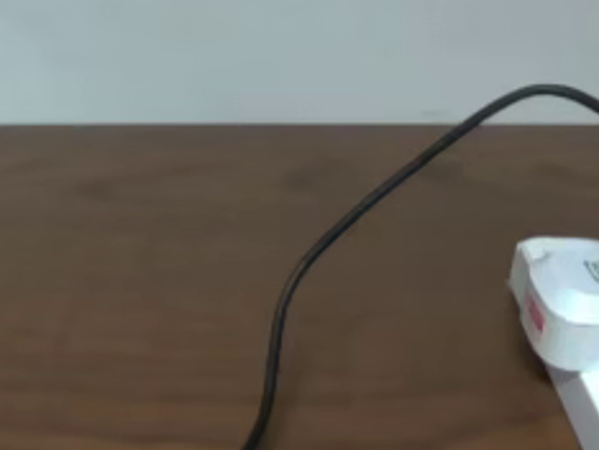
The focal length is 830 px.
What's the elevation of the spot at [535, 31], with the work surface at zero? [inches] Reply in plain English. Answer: Its height is 2.8 inches.
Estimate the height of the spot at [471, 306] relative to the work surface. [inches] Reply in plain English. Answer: Its height is 0.0 inches.
